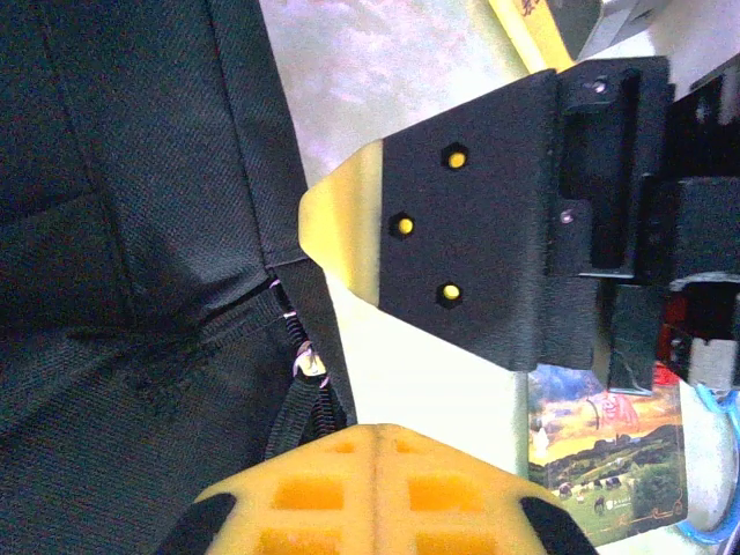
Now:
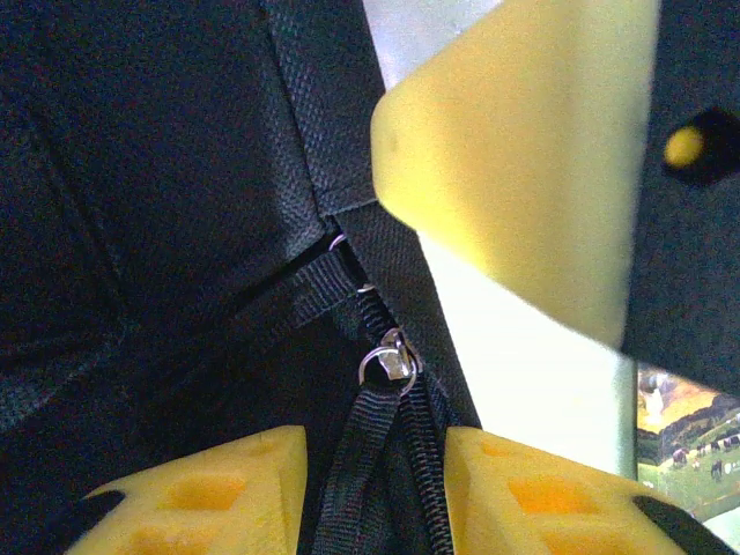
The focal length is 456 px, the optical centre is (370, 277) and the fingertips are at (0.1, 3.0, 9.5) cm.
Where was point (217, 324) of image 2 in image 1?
[196, 328]
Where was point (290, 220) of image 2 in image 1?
[247, 268]
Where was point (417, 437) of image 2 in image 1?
[322, 421]
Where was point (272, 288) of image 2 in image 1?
[232, 309]
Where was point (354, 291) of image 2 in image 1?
[283, 315]
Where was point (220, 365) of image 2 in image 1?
[193, 358]
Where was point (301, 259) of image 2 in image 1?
[252, 292]
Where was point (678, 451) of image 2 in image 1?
[563, 484]
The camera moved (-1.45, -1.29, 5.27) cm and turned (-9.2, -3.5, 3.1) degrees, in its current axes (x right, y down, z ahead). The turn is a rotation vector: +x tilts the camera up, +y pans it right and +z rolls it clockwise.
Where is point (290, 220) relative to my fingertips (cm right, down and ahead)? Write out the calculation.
In image 1: (247, 268)
Lens distortion: small
With the camera's turn undone = (247, 268) rotated by (9.2, 3.5, -3.1) degrees = (273, 201)
Disparity in y = 201 - 220 = -19 px
Pixels from centre = 201 - 277 = -76 px
Depth = (focal length × move down - pixels from centre × move ahead) / disparity = (456 × (-1.29) - (-76) × 5.27) / (-19) = (-588.24 - (-400.52)) / (-19) = -187.72 / (-19) = 9.9 cm
Right of the camera = (x - centre x) × depth / focal length = (290 - 370) × 9.9 / 456 = -1.7 cm
Down from the camera = (y - centre y) × depth / focal length = (220 - 277) × 9.9 / 456 = -1.2 cm
Offset = (right, down, depth) - fingertips = (-1.7, -1.2, 9.9) - (0.1, 3.0, 9.5) = (-1.8, -4.2, 0.4) cm
If I closed now, would that point be between the fingertips? no
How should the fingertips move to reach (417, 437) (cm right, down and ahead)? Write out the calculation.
In image 1: (322, 421)
Lens distortion: small
With the camera's turn undone = (322, 421) rotated by (9.2, 3.5, -3.1) degrees = (357, 345)
Disparity in y = 345 - 437 = -92 px
Pixels from centre = 345 - 277 = 68 px
Depth = (focal length × move down - pixels from centre × move ahead) / disparity = (456 × (-1.29) - 68 × 5.27) / (-92) = (-588.24 - 358.36) / (-92) = -946.6 / (-92) = 10.3 cm
Right of the camera = (x - centre x) × depth / focal length = (417 - 370) × 10.3 / 456 = 1.1 cm
Down from the camera = (y - centre y) × depth / focal length = (437 - 277) × 10.3 / 456 = 3.6 cm
Offset = (right, down, depth) - fingertips = (1.1, 3.6, 10.3) - (0.1, 3.0, 9.5) = (1.0, 0.6, 0.8) cm
If I closed now, would that point be between the fingertips? yes
